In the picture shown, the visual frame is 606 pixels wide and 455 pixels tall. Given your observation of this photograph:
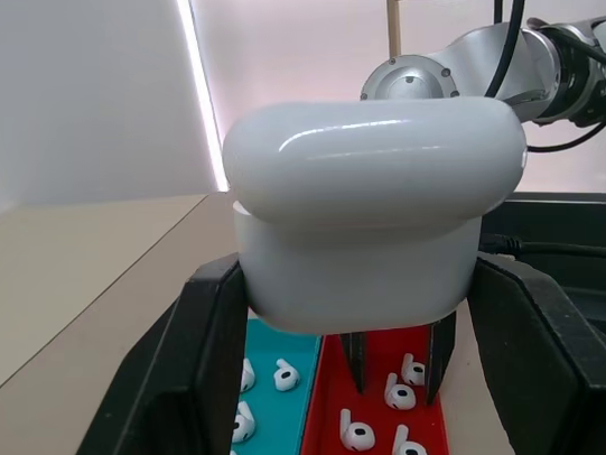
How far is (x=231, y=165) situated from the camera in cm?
7.5

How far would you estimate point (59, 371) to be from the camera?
0.334 meters

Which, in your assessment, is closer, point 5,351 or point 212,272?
point 212,272

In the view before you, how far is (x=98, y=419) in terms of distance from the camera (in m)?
0.060

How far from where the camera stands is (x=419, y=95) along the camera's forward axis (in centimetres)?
25.3

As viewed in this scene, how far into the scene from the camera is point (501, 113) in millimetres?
74

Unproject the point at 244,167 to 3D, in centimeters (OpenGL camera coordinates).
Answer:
(-0.9, 1.0, -7.3)

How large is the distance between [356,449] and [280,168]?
0.206 metres

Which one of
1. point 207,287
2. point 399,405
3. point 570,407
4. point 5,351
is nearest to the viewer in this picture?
point 570,407

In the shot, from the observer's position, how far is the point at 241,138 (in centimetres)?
7.3

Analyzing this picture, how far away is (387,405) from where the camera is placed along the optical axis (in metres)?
0.256

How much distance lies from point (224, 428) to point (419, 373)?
0.221 metres

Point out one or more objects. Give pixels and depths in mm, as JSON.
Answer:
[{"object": "white case", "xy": [371, 214], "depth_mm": 74}]

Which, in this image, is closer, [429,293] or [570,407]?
[570,407]

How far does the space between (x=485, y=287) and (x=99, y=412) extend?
7.4cm

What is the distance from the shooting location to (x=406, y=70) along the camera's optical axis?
255 mm

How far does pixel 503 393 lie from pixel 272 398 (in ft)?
0.711

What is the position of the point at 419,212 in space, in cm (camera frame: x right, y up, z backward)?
(2.0, 0.3, -7.4)
